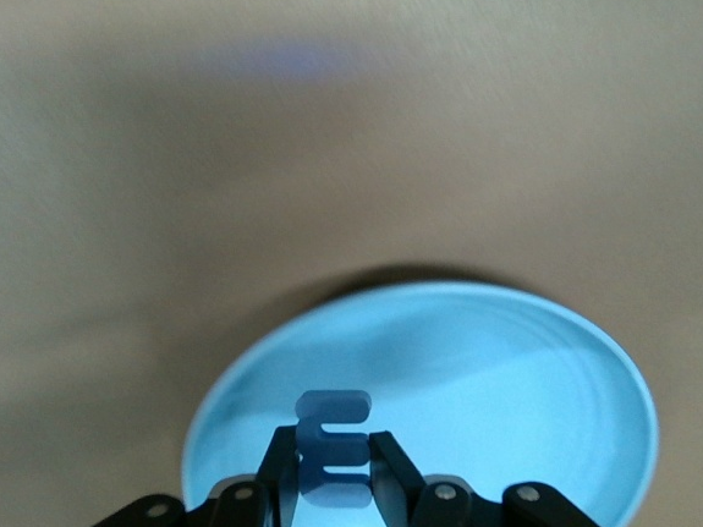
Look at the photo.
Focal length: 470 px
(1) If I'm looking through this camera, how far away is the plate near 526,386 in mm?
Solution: Approximately 200mm
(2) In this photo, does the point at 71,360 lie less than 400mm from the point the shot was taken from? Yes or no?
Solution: Yes
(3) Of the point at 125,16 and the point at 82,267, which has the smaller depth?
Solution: The point at 125,16
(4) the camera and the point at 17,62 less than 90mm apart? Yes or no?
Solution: No
